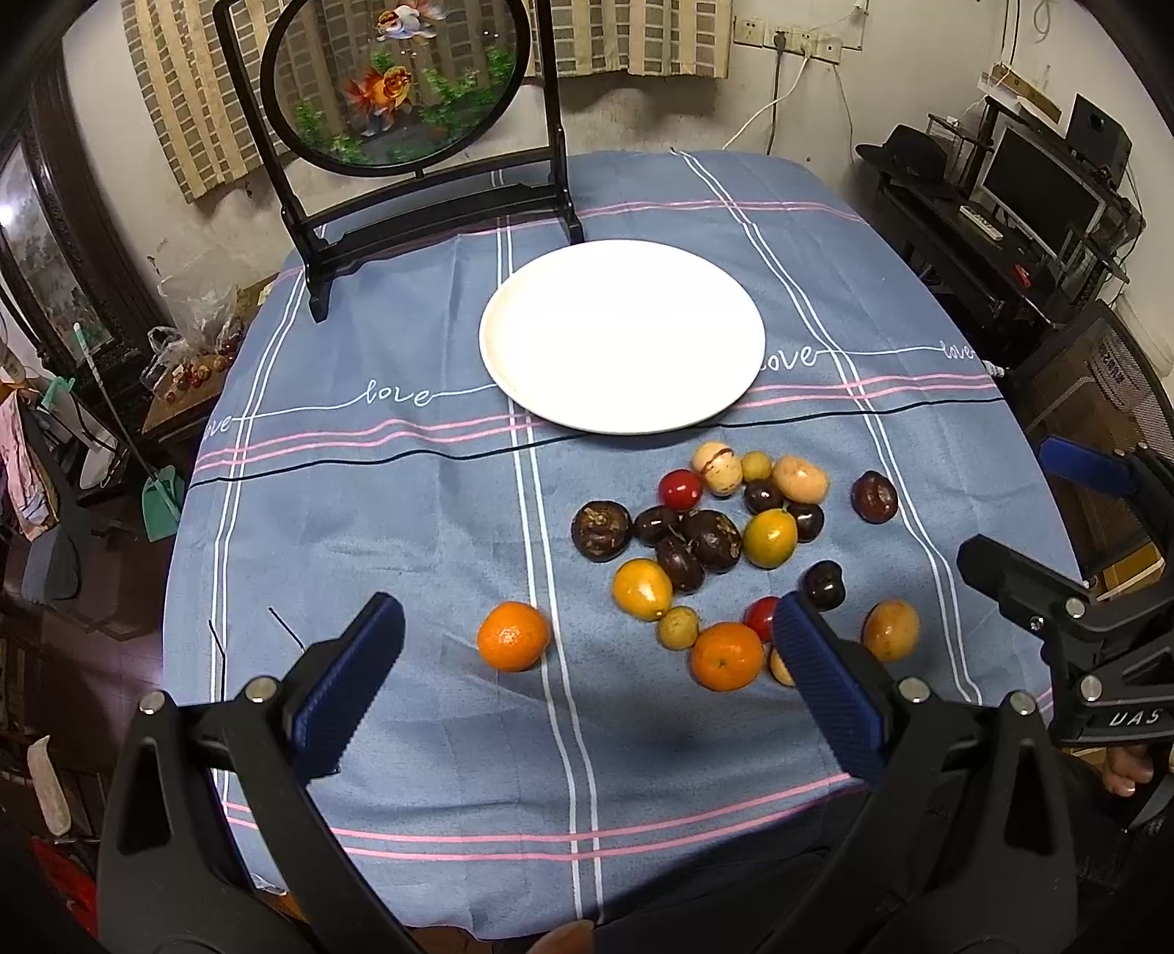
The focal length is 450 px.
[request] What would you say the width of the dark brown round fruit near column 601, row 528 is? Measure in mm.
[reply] 42 mm.
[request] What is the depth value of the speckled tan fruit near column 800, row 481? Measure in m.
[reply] 0.299 m.
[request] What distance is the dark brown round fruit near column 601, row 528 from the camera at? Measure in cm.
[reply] 30.6 cm.
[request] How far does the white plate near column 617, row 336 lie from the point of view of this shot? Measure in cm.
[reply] 41.5 cm.
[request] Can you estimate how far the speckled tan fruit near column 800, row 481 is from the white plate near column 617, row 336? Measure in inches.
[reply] 8.5 in.
